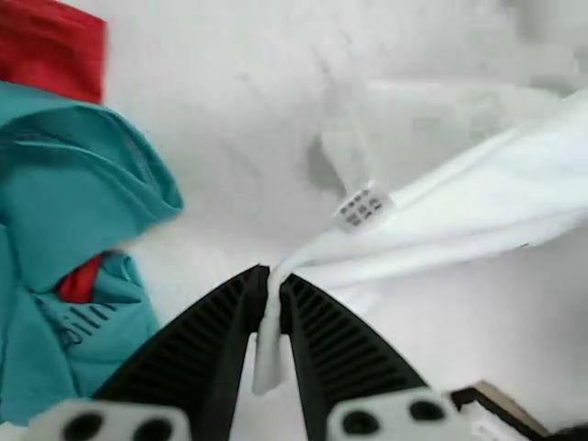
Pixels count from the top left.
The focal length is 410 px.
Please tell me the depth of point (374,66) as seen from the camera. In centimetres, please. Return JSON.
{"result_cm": 20.9}
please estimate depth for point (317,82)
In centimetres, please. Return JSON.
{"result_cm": 21.3}
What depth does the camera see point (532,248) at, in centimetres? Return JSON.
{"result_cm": 22.4}
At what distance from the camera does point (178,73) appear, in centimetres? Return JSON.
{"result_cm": 21.7}
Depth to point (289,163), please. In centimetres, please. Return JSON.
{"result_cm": 22.3}
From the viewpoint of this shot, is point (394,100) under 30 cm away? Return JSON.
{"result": true}
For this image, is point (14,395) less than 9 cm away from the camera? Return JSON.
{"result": false}
